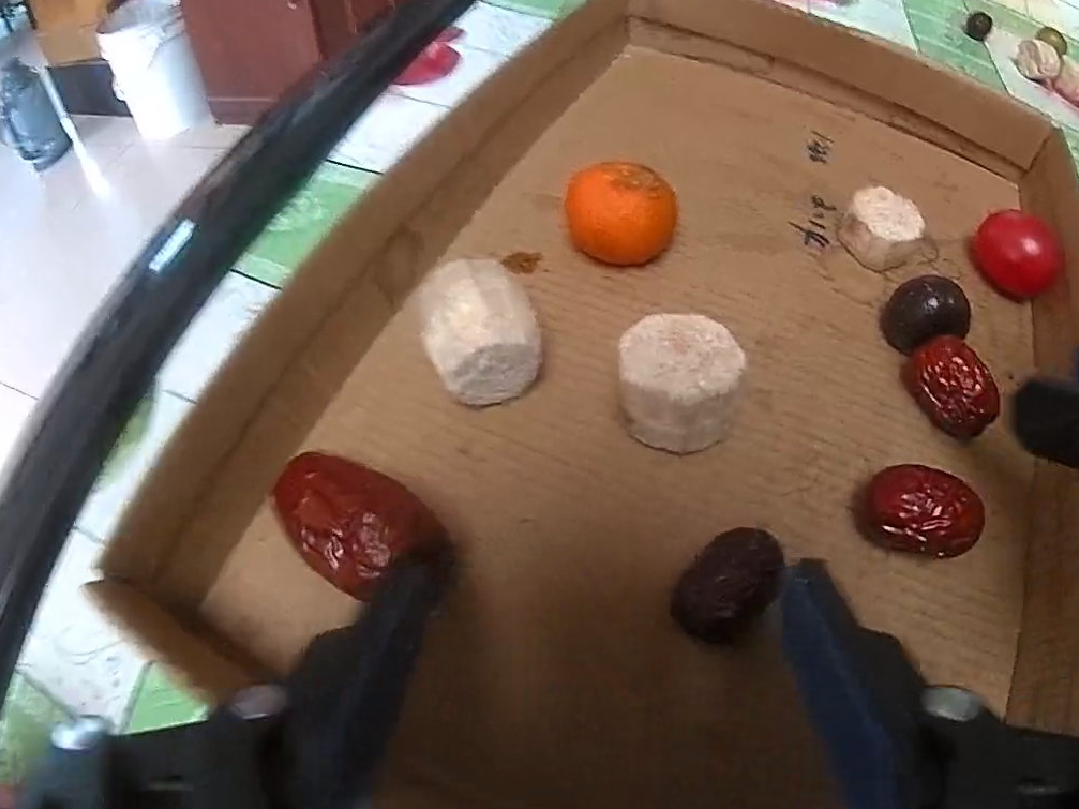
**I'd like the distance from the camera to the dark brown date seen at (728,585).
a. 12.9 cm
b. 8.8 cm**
a.

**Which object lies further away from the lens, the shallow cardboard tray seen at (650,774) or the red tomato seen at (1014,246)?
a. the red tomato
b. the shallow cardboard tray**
a.

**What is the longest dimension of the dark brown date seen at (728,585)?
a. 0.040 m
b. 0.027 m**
b.

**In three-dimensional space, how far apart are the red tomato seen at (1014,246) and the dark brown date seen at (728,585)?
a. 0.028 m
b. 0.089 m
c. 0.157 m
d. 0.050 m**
c.

